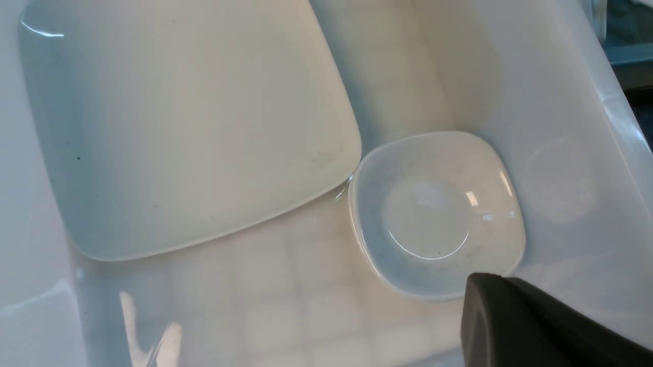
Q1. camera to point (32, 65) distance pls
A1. 38.0 cm

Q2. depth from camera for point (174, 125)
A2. 38.2 cm

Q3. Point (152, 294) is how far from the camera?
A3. 35.4 cm

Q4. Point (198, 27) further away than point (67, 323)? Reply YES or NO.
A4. YES

